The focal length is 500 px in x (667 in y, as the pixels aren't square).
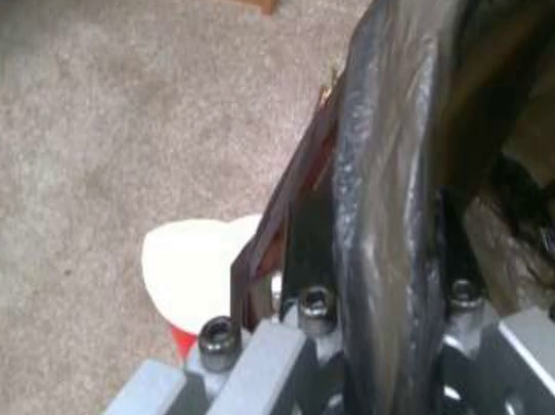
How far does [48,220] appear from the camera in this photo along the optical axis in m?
0.598

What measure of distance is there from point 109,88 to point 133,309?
272mm

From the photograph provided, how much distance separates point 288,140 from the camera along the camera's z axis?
26.06 inches

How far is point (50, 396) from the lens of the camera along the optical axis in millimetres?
500

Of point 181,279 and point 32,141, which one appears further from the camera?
point 32,141

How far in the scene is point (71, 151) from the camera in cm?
65.0

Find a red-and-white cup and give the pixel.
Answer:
(191, 277)

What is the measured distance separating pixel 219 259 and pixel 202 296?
1.18 inches

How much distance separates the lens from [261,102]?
69.7 cm

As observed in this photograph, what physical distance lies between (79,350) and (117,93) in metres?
0.288

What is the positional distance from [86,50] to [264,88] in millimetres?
264

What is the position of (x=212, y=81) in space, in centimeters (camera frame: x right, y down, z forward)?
(-8.9, -13.4, 72.1)

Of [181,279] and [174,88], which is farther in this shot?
[174,88]

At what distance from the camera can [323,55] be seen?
746 millimetres

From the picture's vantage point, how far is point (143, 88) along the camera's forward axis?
0.713 meters

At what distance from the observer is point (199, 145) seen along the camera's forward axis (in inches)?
26.00

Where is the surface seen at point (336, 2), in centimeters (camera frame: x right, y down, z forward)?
(9.8, -25.2, 81.8)
